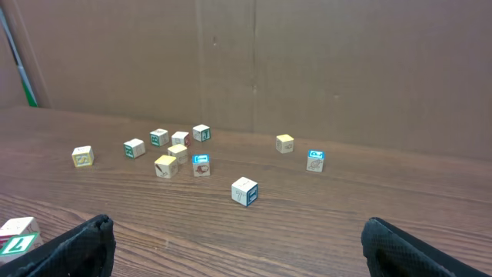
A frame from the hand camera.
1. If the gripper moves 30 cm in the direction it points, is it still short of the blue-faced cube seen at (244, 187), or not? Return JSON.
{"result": false}
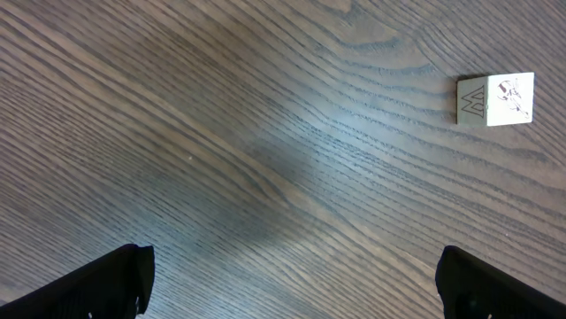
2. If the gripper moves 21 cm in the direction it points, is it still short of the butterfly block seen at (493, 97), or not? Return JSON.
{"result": false}
